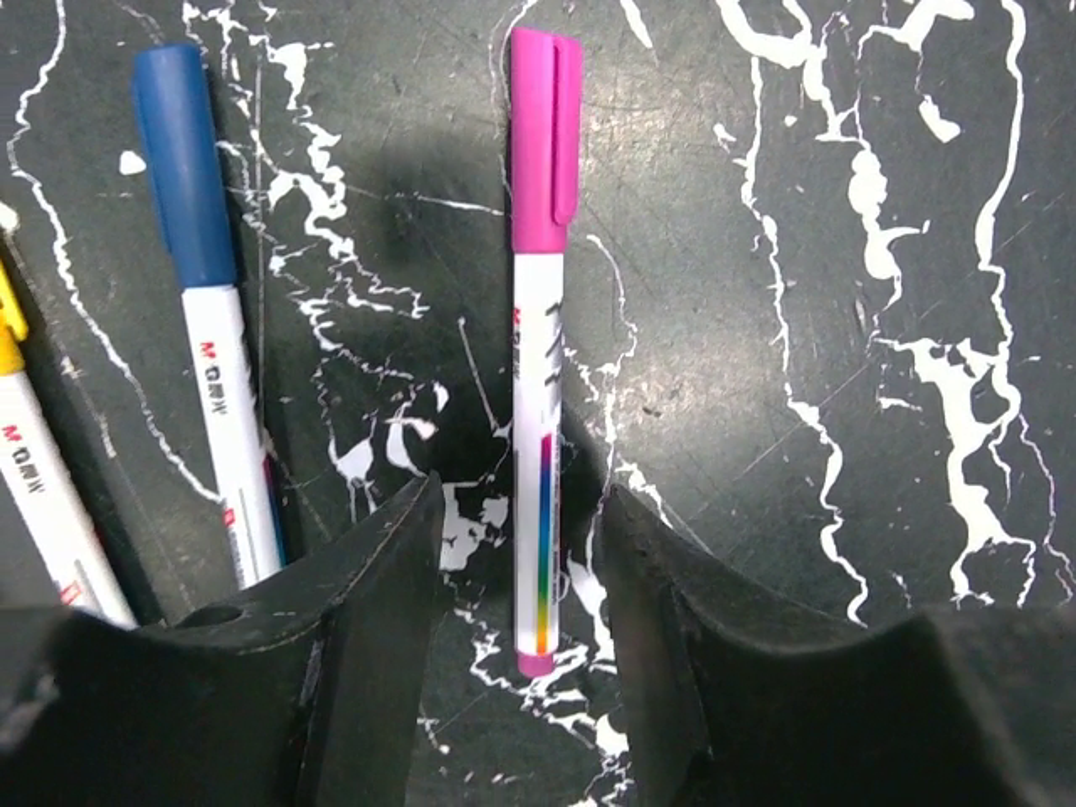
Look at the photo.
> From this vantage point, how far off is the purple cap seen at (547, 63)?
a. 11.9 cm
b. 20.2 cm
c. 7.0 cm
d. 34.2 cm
a
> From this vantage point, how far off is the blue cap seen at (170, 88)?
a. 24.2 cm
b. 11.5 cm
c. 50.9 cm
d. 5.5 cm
b
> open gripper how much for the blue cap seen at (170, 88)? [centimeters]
1.3 cm
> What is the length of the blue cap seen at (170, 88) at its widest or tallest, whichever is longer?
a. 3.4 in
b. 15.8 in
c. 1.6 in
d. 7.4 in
c
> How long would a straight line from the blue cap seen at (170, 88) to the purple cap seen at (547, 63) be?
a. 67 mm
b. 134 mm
a
